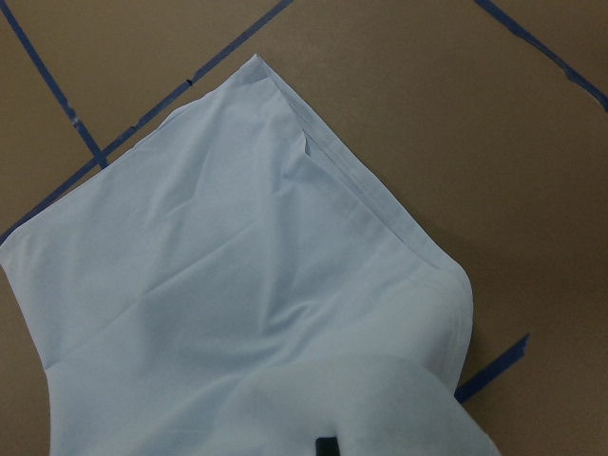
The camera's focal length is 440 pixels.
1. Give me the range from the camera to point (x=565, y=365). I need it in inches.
13.0 inches
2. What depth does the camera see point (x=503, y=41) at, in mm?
402 millimetres
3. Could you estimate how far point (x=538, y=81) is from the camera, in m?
0.386 metres
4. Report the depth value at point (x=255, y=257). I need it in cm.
39.8 centimetres
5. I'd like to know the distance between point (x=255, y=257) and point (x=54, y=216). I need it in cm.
23.5 centimetres
